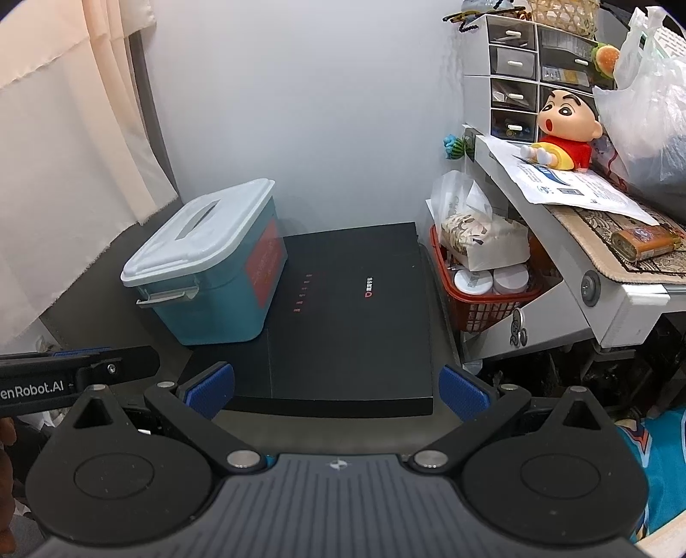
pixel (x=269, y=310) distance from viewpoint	19.9 inches
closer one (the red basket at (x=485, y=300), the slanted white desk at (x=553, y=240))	the slanted white desk
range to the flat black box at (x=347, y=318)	17.9 inches
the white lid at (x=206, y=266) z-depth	13.8 inches
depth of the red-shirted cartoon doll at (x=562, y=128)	8.8 inches
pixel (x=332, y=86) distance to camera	19.5 inches
